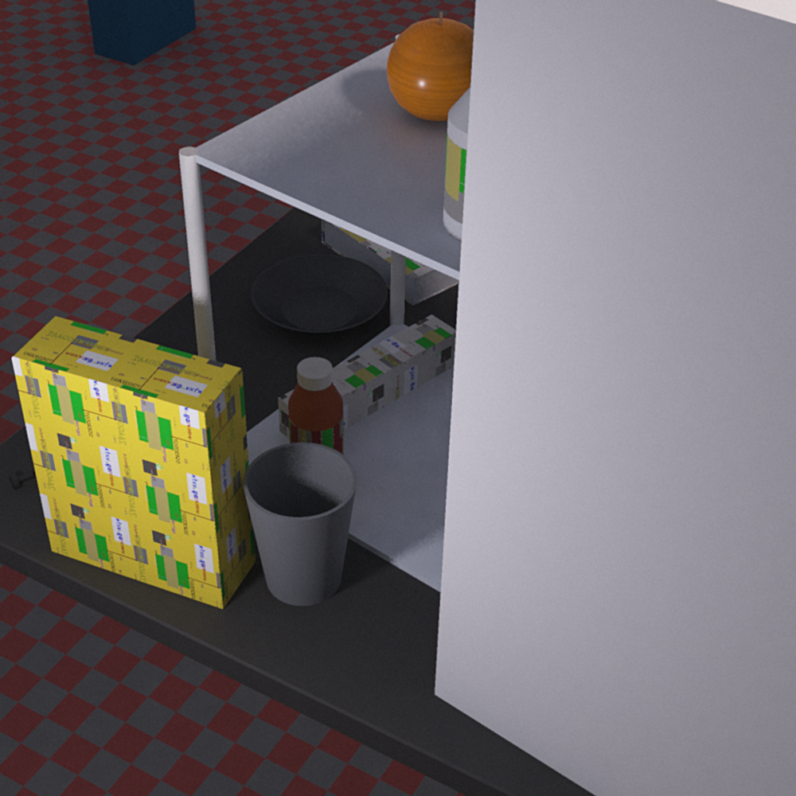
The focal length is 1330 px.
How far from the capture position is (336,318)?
1.41m

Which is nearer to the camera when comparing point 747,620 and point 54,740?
point 747,620

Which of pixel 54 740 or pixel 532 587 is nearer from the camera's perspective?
pixel 532 587

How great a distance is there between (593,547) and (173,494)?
0.36m

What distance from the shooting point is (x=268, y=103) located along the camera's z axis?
12.445 ft

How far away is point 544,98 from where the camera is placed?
68.5 centimetres

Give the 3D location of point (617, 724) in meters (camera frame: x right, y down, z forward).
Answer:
(0.150, 0.224, 0.913)

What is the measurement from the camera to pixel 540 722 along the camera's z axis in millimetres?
968

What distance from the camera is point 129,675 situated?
7.271 feet

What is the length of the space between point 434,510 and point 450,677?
20.7 centimetres

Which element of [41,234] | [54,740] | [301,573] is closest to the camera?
[301,573]

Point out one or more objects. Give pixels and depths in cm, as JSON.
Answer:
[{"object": "cup", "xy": [307, 542], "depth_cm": 104.5}, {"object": "box", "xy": [139, 458], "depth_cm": 102.6}]

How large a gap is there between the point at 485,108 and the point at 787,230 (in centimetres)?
17.6

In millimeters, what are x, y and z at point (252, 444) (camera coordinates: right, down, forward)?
(-136, 44, 1250)

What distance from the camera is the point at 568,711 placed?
0.94 m

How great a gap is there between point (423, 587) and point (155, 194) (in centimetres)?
245.9

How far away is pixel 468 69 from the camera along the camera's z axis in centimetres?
103.4

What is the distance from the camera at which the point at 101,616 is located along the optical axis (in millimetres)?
2313
